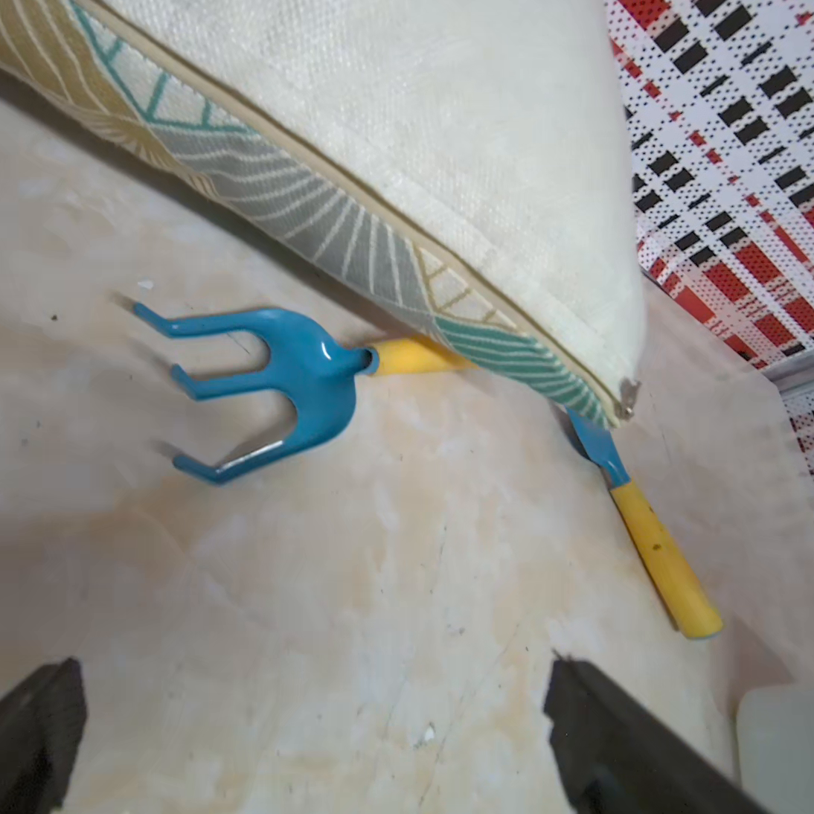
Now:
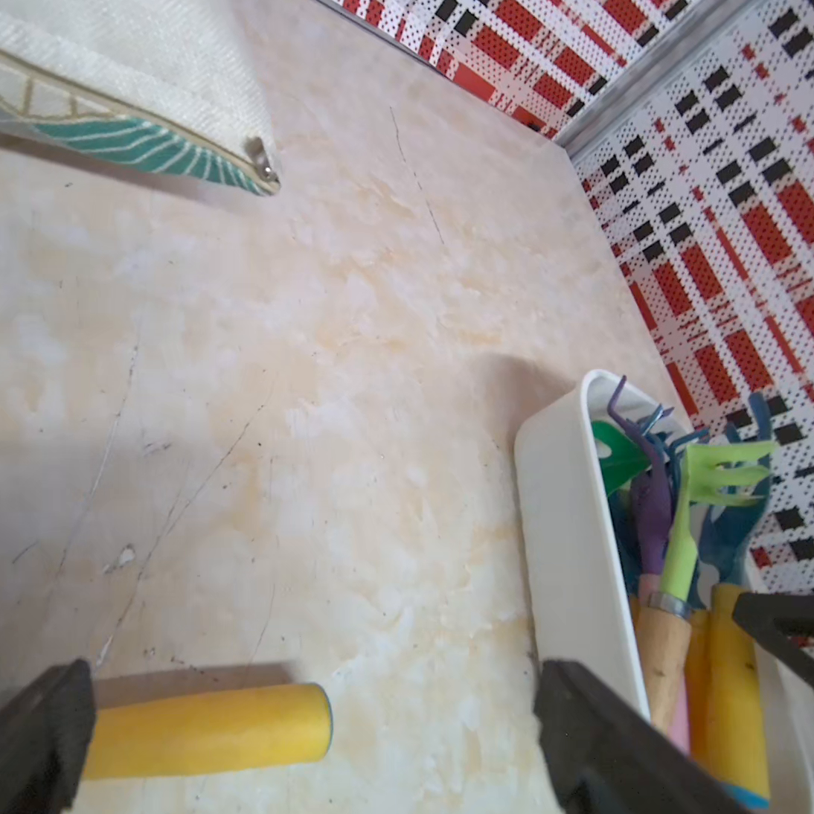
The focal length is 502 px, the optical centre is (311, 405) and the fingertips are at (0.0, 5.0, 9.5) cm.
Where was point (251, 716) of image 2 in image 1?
out of view
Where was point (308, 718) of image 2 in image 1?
out of view
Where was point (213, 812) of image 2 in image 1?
out of view
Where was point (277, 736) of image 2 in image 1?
out of view
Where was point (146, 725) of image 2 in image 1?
out of view
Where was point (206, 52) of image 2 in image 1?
[624, 302]
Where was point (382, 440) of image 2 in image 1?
[619, 671]
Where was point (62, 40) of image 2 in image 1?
[518, 268]
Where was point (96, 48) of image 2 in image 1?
[540, 280]
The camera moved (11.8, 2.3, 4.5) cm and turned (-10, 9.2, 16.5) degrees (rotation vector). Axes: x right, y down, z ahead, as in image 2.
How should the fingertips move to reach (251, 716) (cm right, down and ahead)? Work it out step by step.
Match in image 1: out of view, so can't triangulate
Estimated depth ≈ 18.1 cm
Right of the camera ≈ -2.2 cm
Down from the camera ≈ 10.5 cm
From the fingertips = (right, down, depth) − fingertips = (-2.2, 10.5, 18.1) − (0.0, 5.0, 9.5) = (-2.2, 5.5, 8.6) cm
Would closing now pinch that exact spot? no
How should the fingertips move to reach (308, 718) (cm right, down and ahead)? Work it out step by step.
Match in image 1: out of view, so can't triangulate
Estimated depth ≈ 18.9 cm
Right of the camera ≈ -0.1 cm
Down from the camera ≈ 11.0 cm
From the fingertips = (right, down, depth) − fingertips = (-0.1, 11.0, 18.9) − (0.0, 5.0, 9.5) = (-0.1, 6.0, 9.4) cm
Would closing now pinch that exact spot? no
